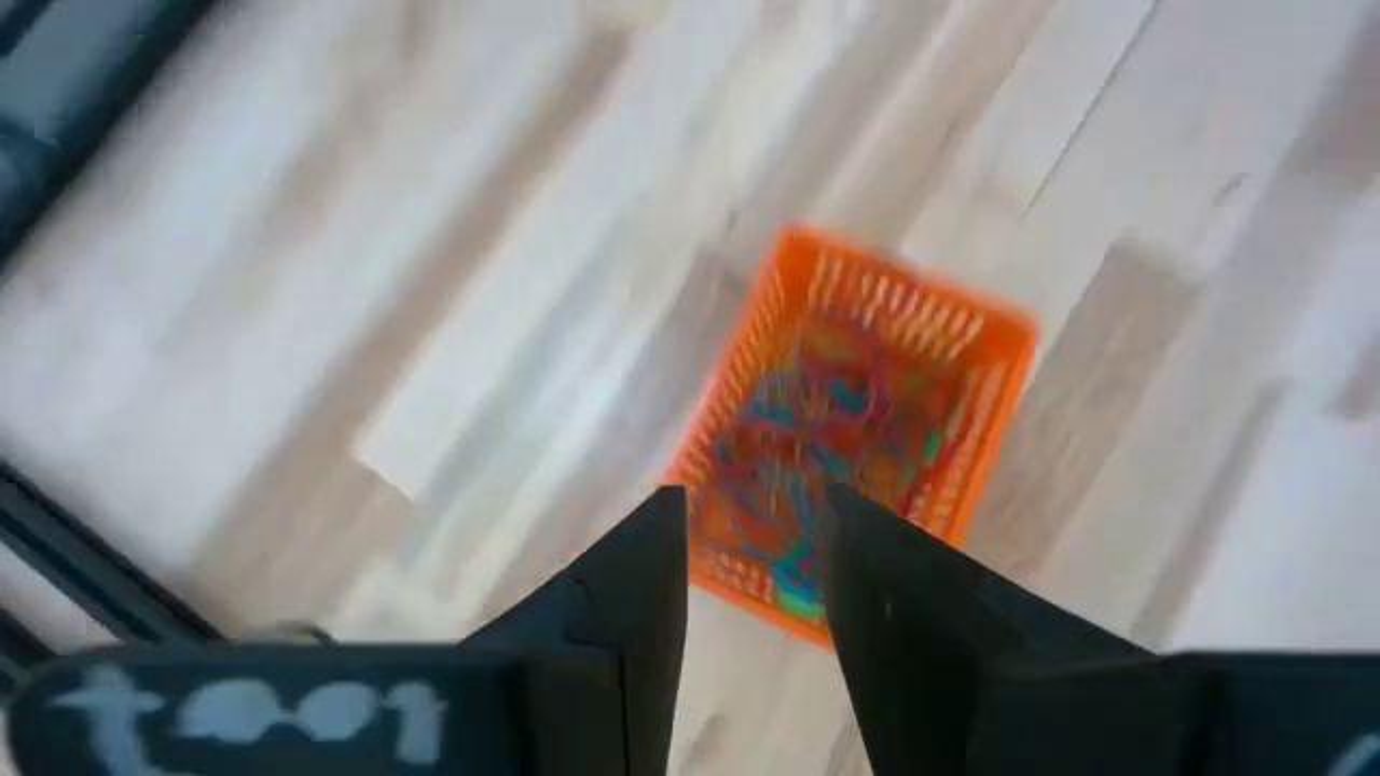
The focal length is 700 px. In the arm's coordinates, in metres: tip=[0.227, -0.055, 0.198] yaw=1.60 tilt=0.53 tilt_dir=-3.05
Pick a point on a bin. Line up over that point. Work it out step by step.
Bin: at (865, 410)
Where the gripper would land: (739, 522)
Error right in the image: about 0.055 m
Error up in the image: about 0.048 m
Image right, in the arm's axes = (cos(yaw), sin(yaw)) = (cos(1.60), sin(1.60)) = (-0.029, 1.000)
Image up, in the arm's axes = (-sin(yaw), cos(yaw)) = (-1.000, -0.029)
Move = error right * image right + error up * image up = 0.055 * (-0.029, 1.000) + 0.048 * (-1.000, -0.029) = (-0.050, 0.054) m
New position = tip + move = (0.227, -0.055) + (-0.050, 0.054) = (0.177, -0.001) m
Length of the move = sqrt((-0.050)^2 + 0.054^2) = 0.074 m
Lined up before moving (within 0.02 m)? 0.074 >= 0.02, so no
